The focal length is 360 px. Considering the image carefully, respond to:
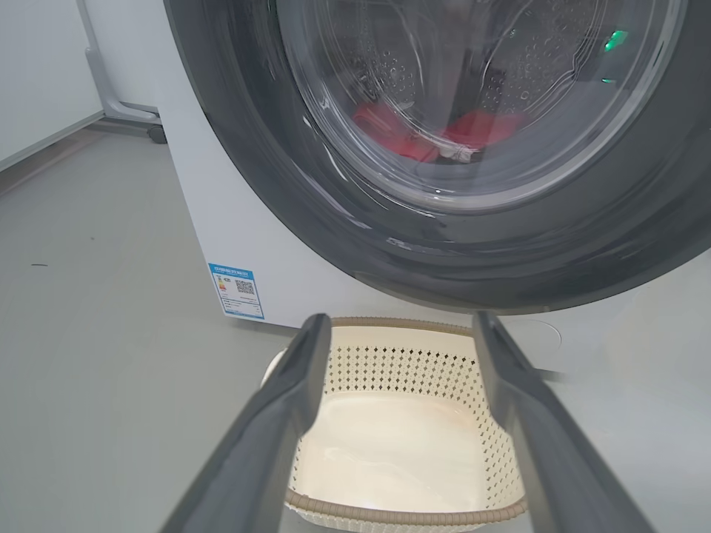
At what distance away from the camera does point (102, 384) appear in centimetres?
47.3

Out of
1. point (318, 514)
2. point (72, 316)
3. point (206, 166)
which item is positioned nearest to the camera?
point (318, 514)

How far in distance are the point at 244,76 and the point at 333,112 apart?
79 millimetres

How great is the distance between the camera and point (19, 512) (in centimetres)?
36.4

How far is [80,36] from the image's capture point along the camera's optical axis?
0.897 meters

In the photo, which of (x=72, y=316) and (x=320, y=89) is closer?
(x=320, y=89)

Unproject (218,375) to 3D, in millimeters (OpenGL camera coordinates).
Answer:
(-183, -148, -504)

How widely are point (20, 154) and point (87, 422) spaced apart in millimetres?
631

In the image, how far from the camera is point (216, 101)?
312 millimetres

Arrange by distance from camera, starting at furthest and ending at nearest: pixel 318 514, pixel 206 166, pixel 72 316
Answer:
pixel 72 316
pixel 206 166
pixel 318 514

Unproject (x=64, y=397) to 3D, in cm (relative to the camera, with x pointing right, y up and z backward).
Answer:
(-34.7, -15.8, -45.4)

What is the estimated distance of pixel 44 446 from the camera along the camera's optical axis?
0.412m

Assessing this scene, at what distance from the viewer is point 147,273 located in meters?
0.609

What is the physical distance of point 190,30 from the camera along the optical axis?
286 mm

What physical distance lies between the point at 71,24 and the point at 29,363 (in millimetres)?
810

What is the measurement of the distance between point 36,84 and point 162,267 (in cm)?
58.1

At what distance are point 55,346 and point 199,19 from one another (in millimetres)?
454

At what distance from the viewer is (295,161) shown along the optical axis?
0.333 meters

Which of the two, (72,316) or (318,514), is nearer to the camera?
(318,514)

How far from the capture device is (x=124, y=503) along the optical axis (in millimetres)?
384

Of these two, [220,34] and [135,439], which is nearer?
[220,34]

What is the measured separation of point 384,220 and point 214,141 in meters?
0.181

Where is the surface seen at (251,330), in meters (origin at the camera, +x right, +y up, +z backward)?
(-0.155, -0.097, -0.565)
